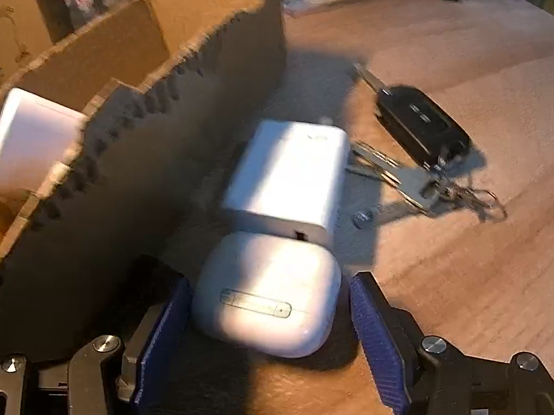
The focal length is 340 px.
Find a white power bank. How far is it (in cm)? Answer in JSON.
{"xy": [284, 188], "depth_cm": 13.3}
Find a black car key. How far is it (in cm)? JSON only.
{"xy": [433, 138], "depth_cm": 16.0}
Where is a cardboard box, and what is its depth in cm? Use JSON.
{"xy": [27, 13], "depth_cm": 22.5}
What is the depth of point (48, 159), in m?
0.103
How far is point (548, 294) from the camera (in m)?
0.111
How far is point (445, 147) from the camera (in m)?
0.154
